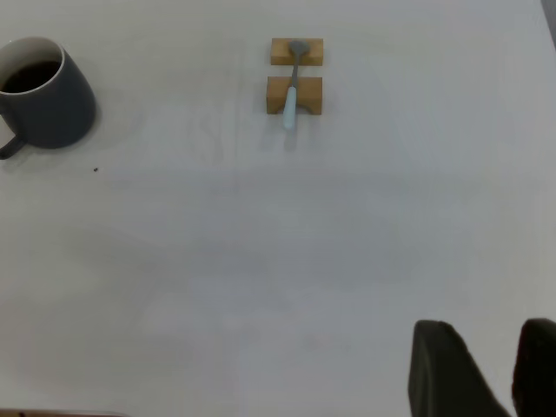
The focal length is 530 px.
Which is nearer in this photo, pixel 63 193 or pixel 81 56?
pixel 63 193

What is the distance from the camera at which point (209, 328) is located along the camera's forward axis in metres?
0.47

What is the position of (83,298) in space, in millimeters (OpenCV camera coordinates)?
(-174, 78, 489)

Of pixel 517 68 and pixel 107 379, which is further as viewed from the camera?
pixel 517 68

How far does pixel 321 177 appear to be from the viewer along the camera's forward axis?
550mm

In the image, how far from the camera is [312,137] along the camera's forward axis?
0.58 m

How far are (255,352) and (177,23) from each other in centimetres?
42.8

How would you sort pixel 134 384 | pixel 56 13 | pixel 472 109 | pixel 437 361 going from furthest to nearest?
pixel 56 13 > pixel 472 109 > pixel 134 384 > pixel 437 361

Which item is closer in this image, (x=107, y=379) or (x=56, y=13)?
(x=107, y=379)

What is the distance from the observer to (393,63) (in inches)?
24.70

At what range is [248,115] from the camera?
59.3 cm

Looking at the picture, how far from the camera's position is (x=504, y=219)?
0.52 metres

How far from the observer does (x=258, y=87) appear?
613mm

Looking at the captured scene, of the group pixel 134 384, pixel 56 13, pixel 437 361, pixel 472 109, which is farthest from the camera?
pixel 56 13

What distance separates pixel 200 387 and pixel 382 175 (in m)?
0.28

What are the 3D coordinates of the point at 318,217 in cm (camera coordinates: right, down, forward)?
(4.5, 0.4, 52.7)

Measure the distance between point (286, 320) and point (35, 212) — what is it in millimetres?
275

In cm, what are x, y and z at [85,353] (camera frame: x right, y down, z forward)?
(-16.3, 12.2, 46.3)

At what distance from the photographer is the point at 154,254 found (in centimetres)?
51.0

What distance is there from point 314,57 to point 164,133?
197 mm

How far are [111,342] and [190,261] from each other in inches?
3.95

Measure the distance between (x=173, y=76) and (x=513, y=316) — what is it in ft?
1.45

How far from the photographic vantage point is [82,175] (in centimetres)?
55.7
